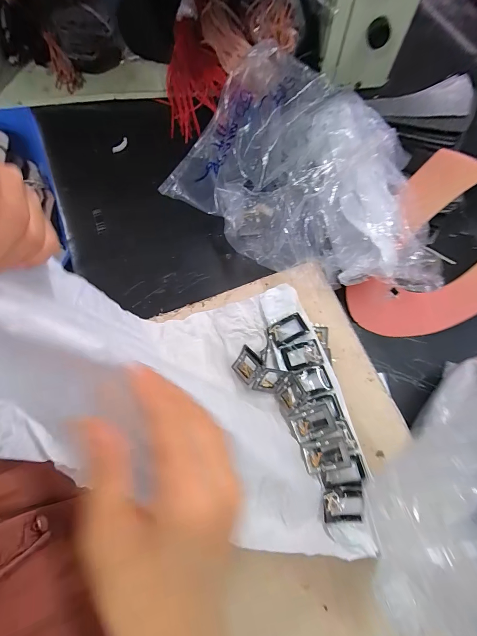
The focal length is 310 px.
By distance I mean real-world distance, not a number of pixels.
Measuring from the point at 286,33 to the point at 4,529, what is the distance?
645 millimetres

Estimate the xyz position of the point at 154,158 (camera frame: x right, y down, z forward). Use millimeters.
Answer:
(-137, -260, 507)

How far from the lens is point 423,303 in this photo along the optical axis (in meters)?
0.395

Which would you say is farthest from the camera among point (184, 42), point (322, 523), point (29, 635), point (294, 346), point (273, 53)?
point (184, 42)

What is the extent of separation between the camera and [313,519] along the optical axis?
27.3 cm

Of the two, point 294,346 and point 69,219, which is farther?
point 69,219

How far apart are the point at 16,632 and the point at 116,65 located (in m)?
0.728

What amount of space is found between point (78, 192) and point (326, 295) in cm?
39.9

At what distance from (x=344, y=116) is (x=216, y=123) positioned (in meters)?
0.178

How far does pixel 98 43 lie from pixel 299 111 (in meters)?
0.370

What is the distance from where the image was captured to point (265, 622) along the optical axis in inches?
10.32

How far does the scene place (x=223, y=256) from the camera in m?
0.429

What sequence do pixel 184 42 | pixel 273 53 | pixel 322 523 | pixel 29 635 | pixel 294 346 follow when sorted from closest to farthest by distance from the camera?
pixel 29 635 < pixel 322 523 < pixel 294 346 < pixel 273 53 < pixel 184 42

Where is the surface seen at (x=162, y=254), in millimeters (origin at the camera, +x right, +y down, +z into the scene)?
(-108, -89, 437)

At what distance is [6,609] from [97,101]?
2.159 feet

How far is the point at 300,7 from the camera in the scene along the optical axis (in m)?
0.477

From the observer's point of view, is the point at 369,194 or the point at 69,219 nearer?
the point at 369,194

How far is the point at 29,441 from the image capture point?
19.4 cm

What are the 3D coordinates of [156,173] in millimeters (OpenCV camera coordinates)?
(-132, -231, 499)

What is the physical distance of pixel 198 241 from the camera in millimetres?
442

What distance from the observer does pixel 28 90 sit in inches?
21.17

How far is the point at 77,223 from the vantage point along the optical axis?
0.444 meters

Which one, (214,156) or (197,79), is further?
(197,79)
